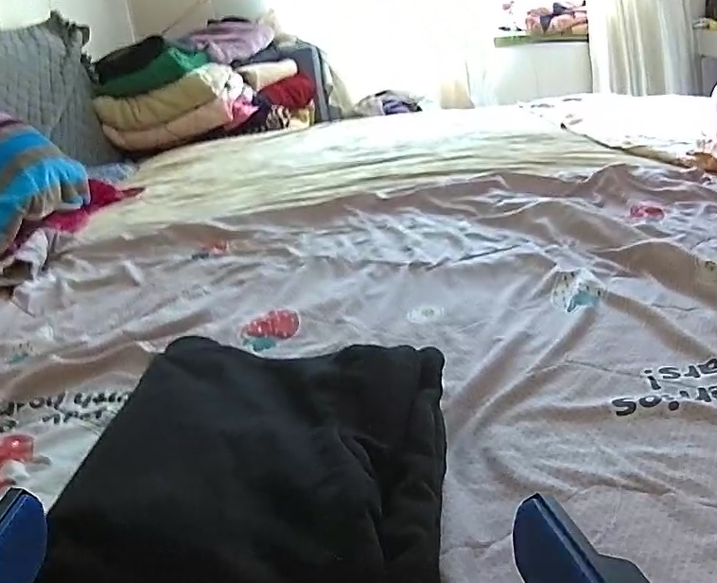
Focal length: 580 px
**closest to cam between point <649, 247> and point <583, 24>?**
point <649, 247>

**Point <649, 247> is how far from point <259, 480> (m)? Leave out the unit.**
0.47

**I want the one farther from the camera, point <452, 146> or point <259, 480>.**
point <452, 146>

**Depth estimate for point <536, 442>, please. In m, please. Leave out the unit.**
0.34

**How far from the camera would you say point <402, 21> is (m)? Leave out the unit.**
2.67

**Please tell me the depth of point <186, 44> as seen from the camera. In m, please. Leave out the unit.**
2.02

